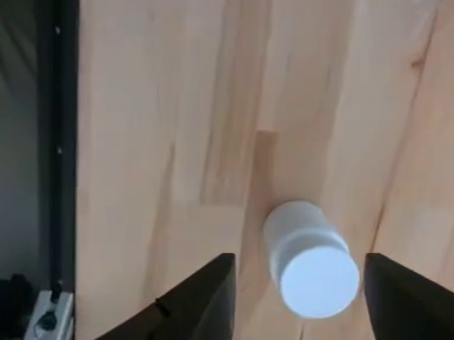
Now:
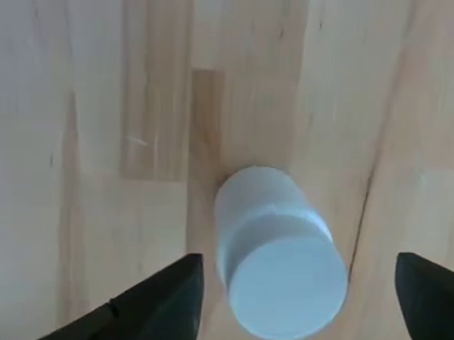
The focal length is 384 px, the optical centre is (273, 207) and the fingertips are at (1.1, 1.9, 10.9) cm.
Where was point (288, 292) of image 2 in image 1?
[320, 284]
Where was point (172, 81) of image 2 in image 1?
[242, 138]
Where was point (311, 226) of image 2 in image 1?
[337, 242]
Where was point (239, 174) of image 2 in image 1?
[283, 206]
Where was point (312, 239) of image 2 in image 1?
[334, 250]
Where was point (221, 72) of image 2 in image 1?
[277, 133]
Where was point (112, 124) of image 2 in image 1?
[197, 166]
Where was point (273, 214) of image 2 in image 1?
[307, 235]
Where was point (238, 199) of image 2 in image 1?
[281, 223]
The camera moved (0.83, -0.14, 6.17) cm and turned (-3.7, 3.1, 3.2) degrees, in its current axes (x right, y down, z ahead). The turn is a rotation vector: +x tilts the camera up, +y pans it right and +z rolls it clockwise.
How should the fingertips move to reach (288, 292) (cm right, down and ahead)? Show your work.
Match in image 1: (320, 284)
Lens distortion: small
With the camera's turn undone = (320, 284) rotated by (3.7, -3.1, -3.2) degrees = (302, 256)
Shift in y = 256 - 292 = -36 px
Pixels from centre = 256 - 207 = 49 px
Depth = (focal length * move down - pixels from centre * move ahead) / shift = (384 * (-0.14) - 49 * 6.17) / (-36) = (-53.76 - 302.33) / (-36) = -356.09 / (-36) = 9.9 cm
Right of the camera = (x - centre x) * depth / focal length = (288 - 273) * 9.9 / 384 = 0.4 cm
Down from the camera = (y - centre y) * depth / focal length = (292 - 207) * 9.9 / 384 = 2.2 cm
From the fingertips = (right, down, depth) - fingertips = (0.4, 2.2, 9.9) - (1.1, 1.9, 10.9) = (-0.7, 0.3, -1.0) cm
Between the fingers? yes
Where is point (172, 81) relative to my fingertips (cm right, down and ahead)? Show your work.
Match in image 1: (242, 138)
Lens distortion: small
With the camera's turn undone = (242, 138) rotated by (3.7, -3.1, -3.2) degrees = (216, 114)
Shift in x = 216 - 172 = 44 px
Pixels from centre = 216 - 273 = -57 px
Depth = (focal length * move right - pixels from centre * move ahead) / shift = (384 * 0.83 - (-57) * 6.17) / 44 = (318.72 - (-351.69)) / 44 = 670.41 / 44 = 15.2 cm
Right of the camera = (x - centre x) * depth / focal length = (172 - 273) * 15.2 / 384 = -4.0 cm
Down from the camera = (y - centre y) * depth / focal length = (81 - 207) * 15.2 / 384 = -5.0 cm
From the fingertips = (right, down, depth) - fingertips = (-4.0, -5.0, 15.2) - (1.1, 1.9, 10.9) = (-5.1, -6.9, 4.3) cm
Between the fingers? no
